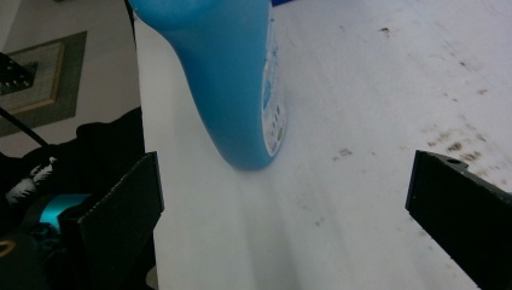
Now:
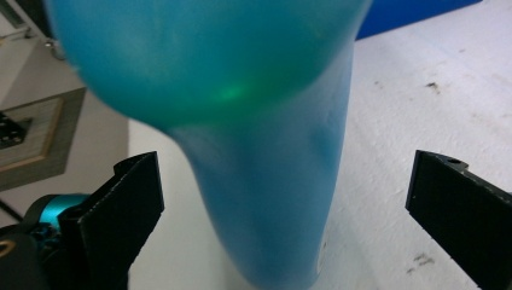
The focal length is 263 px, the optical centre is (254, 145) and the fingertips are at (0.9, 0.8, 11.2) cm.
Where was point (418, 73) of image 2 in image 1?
[376, 19]
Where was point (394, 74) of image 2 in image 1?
[356, 19]
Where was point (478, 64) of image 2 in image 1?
[427, 12]
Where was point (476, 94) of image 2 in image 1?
[417, 38]
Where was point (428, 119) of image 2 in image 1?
[374, 57]
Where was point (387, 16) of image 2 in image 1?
out of view
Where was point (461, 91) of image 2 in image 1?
[407, 35]
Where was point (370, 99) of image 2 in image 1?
[332, 41]
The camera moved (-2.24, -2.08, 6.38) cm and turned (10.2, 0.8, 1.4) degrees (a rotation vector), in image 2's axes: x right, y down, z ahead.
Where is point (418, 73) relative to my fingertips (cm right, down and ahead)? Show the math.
In image 1: (376, 19)
Lens distortion: small
With the camera's turn undone = (376, 19) rotated by (-10.2, -0.8, -1.4) degrees = (361, 71)
Shift in x = 361 − 418 = -57 px
Pixels from centre = 361 − 254 = 107 px
Depth = (focal length × move right − pixels from centre × move ahead) / shift = (263 × (-2.24) − 107 × 6.38) / (-57) = (-589.12 − 682.66) / (-57) = -1271.78 / (-57) = 22.3 cm
Right of the camera = (x − centre x) × depth / focal length = (418 − 254) × 22.3 / 263 = 13.9 cm
Down from the camera = (y − centre y) × depth / focal length = (73 − 145) × 22.3 / 263 = -6.1 cm
Offset = (right, down, depth) − fingertips = (13.9, -6.1, 22.3) − (0.9, 0.8, 11.2) = (13.0, -6.9, 11.1) cm
If I closed now, would that point be between the fingertips? no
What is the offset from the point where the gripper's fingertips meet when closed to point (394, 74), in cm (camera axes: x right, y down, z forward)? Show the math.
In image 1: (356, 19)
Lens distortion: small
With the camera's turn undone = (356, 19) rotated by (-10.2, -0.8, -1.4) degrees = (343, 71)
Shift in x = 343 − 394 = -51 px
Pixels from centre = 343 − 254 = 89 px
Depth = (focal length × move right − pixels from centre × move ahead) / shift = (263 × (-2.24) − 89 × 6.38) / (-51) = (-589.12 − 567.82) / (-51) = -1156.94 / (-51) = 22.7 cm
Right of the camera = (x − centre x) × depth / focal length = (394 − 254) × 22.7 / 263 = 12.1 cm
Down from the camera = (y − centre y) × depth / focal length = (74 − 145) × 22.7 / 263 = -6.1 cm
Offset = (right, down, depth) − fingertips = (12.1, -6.1, 22.7) − (0.9, 0.8, 11.2) = (11.2, -6.9, 11.5) cm
If I closed now, would that point be between the fingertips? no
